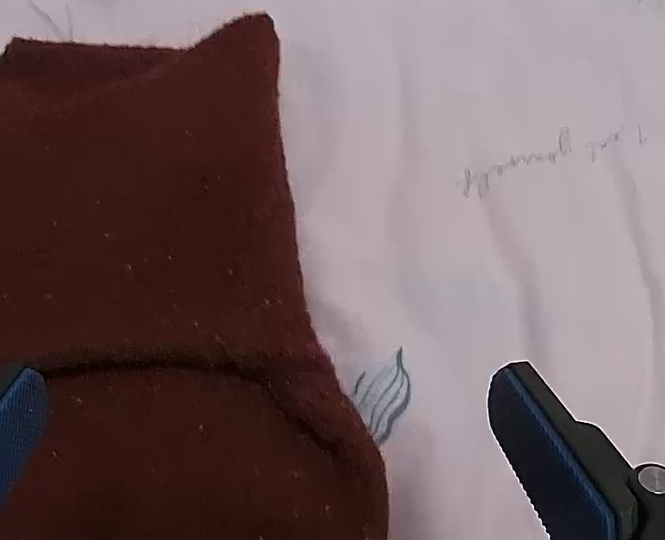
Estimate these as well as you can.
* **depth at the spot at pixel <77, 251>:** 8.5 inches
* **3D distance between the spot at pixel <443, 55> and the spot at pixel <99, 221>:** 8.5 inches
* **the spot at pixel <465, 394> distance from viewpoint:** 8.4 inches
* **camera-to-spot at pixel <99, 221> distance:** 8.8 inches
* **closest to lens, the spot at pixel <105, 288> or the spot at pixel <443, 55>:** the spot at pixel <105, 288>
